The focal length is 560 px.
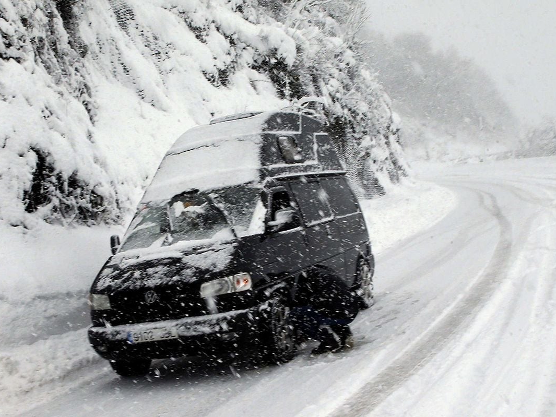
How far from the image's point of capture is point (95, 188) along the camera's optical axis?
9.21 metres

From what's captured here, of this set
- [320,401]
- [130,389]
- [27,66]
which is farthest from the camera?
[27,66]

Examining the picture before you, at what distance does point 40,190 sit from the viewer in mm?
8194

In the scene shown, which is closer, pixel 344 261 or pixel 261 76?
pixel 344 261

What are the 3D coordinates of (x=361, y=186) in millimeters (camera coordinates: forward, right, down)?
(22967, 3400, -914)

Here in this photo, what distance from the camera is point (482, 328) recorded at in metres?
5.75

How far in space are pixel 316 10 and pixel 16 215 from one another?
65.9ft

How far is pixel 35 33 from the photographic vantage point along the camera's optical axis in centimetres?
969

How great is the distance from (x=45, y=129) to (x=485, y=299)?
262 inches

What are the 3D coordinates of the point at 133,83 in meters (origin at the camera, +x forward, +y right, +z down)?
(13.90, -3.59, -3.12)

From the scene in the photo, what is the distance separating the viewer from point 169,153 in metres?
6.97

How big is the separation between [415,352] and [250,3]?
60.4 ft

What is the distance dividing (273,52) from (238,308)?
51.3 ft

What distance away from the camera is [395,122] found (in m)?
28.6

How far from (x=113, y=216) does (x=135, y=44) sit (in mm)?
7361

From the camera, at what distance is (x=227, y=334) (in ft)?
15.9

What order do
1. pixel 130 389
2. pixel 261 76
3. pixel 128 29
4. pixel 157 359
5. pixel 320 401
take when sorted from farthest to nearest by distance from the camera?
pixel 261 76 > pixel 128 29 > pixel 157 359 > pixel 130 389 > pixel 320 401

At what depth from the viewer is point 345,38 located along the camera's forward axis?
2545 centimetres

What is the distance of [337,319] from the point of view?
5905 millimetres

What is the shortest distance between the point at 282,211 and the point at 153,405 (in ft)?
7.15

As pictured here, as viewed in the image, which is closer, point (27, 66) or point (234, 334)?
point (234, 334)

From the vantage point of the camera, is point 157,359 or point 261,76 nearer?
point 157,359

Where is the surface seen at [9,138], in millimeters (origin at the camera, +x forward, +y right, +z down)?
(7716, -3729, -970)
